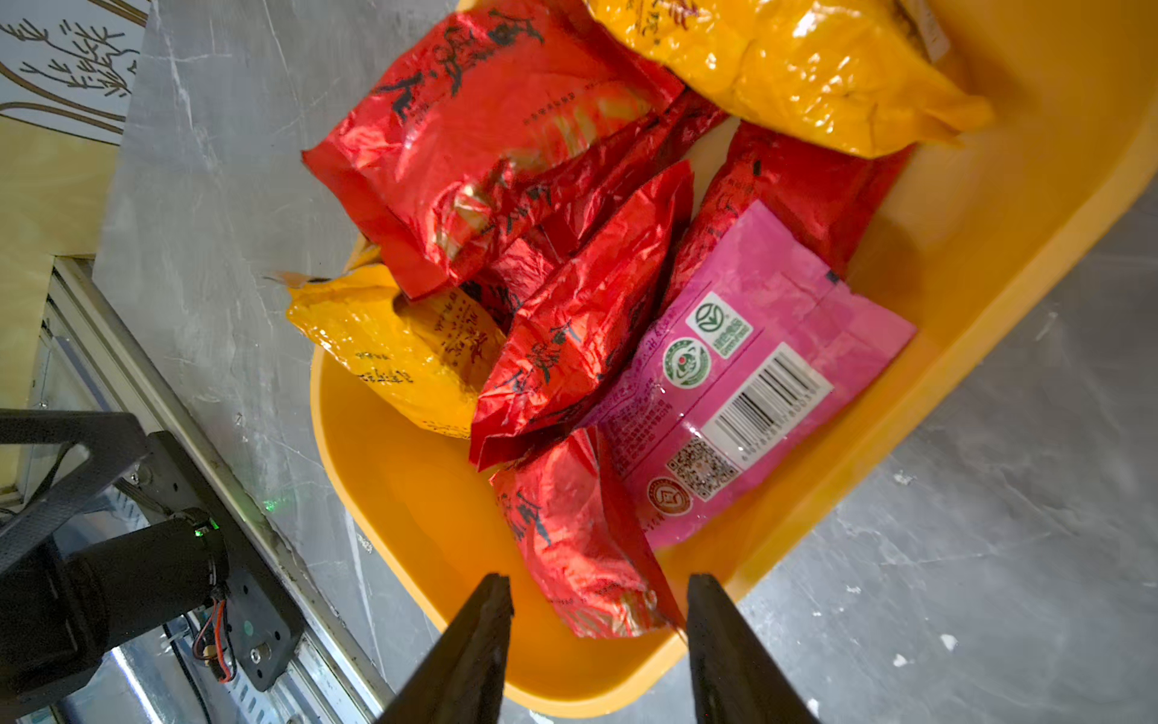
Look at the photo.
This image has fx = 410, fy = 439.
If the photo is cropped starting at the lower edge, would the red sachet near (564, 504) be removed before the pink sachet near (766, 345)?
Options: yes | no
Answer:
yes
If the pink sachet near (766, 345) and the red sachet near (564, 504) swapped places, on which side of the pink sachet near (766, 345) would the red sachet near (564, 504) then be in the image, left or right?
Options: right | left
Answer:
right
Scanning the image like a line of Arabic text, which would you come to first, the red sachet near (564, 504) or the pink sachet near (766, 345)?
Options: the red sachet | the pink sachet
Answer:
the pink sachet
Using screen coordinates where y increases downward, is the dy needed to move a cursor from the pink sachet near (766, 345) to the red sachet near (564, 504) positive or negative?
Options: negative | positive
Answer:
positive
